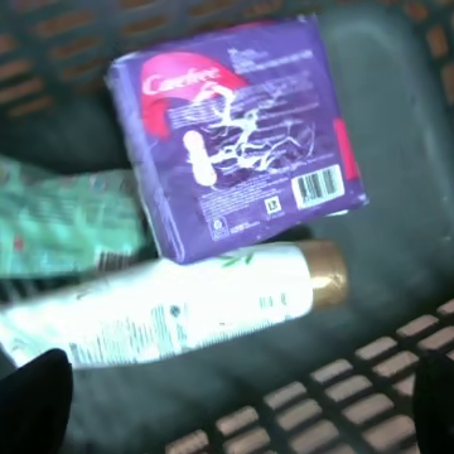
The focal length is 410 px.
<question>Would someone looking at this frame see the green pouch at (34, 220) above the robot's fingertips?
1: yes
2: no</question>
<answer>1</answer>
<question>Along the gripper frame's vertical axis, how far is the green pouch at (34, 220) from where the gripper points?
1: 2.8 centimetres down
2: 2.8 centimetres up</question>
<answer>1</answer>
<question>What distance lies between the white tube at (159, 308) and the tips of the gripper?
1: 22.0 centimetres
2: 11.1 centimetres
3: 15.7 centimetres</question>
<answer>3</answer>
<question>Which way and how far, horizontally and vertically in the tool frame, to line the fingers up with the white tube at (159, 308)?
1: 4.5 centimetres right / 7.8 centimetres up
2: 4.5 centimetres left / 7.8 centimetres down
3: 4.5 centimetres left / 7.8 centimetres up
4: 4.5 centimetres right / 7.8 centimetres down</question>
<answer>2</answer>
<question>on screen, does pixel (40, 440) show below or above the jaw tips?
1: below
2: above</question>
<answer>1</answer>
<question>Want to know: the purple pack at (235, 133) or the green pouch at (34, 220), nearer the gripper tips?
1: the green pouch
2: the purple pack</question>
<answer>2</answer>
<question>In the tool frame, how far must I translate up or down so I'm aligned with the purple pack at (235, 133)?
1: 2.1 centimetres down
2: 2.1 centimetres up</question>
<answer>2</answer>
